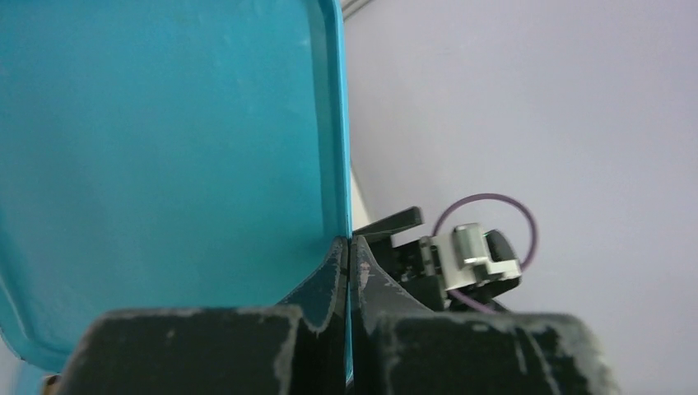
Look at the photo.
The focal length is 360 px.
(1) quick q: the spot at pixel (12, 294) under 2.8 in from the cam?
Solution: no
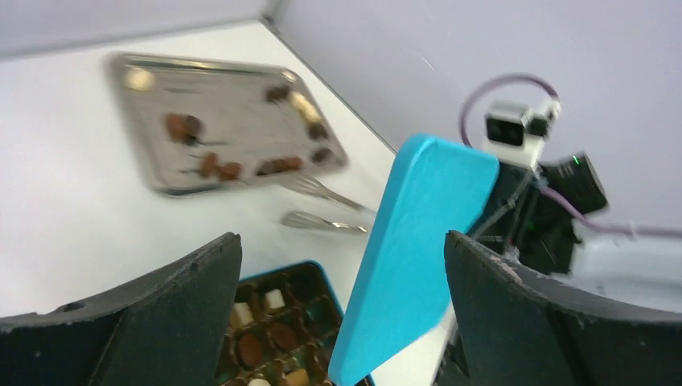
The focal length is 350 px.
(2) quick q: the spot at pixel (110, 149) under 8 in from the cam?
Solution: no
